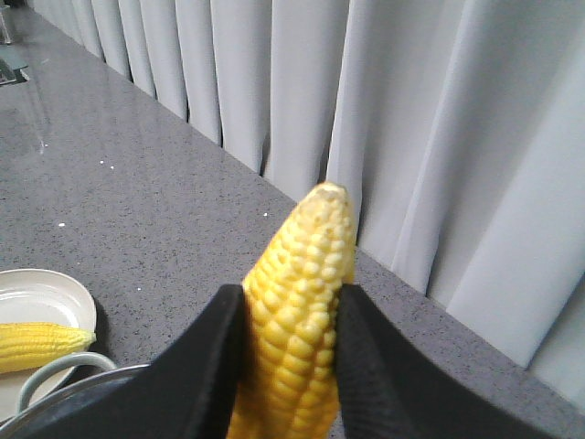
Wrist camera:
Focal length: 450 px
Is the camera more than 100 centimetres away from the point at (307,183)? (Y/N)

N

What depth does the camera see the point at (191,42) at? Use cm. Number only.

74.7

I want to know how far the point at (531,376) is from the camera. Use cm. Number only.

47.8

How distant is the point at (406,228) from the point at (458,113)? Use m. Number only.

0.156

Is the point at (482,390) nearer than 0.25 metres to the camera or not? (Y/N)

N

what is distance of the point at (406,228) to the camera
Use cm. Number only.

52.9

